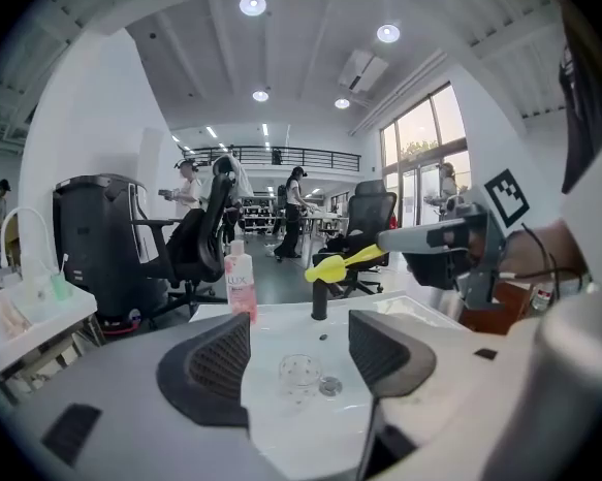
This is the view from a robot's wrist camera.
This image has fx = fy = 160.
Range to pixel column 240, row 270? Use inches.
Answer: I'd estimate 13.0 in.
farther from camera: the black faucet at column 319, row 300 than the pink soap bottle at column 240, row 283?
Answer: yes
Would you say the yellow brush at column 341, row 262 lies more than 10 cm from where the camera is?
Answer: yes
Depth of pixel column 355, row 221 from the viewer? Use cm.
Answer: Roughly 154.0 cm from the viewpoint.
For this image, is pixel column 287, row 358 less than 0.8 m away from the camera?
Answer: yes
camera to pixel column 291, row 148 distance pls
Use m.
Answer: Estimated at 5.385 m.
